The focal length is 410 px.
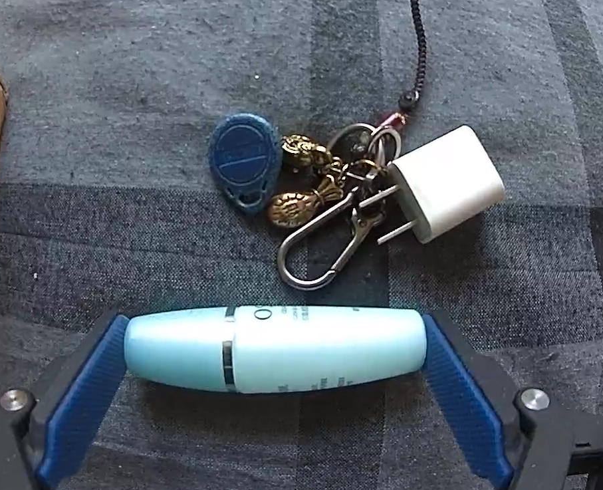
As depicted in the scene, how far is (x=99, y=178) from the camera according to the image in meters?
0.14

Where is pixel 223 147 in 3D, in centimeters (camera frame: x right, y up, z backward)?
(-2.6, 3.3, -13.5)

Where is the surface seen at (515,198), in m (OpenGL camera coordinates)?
(0.081, 0.016, -0.139)

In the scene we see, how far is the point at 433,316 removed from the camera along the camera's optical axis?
117mm

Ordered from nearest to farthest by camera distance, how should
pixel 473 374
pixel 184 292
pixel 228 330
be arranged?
pixel 473 374, pixel 228 330, pixel 184 292

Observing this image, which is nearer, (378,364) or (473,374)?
(473,374)

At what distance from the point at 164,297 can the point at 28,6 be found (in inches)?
6.43

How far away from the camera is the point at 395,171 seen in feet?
0.41

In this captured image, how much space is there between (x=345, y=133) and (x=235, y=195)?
45mm

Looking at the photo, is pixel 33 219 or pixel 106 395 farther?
pixel 33 219

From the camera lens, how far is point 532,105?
0.471 ft

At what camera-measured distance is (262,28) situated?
14.6 centimetres

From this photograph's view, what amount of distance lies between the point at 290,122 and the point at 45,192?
0.324ft

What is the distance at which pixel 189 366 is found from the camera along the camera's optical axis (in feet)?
0.36

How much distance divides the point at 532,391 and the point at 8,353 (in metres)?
0.17

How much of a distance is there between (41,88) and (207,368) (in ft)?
0.45

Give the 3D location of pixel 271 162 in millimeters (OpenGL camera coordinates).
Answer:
(-10, 27, -132)

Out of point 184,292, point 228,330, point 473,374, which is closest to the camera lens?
point 473,374

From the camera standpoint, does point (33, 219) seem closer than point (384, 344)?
No

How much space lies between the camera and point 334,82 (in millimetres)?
144

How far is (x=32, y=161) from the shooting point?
0.448 feet

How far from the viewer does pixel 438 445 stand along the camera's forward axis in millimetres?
126
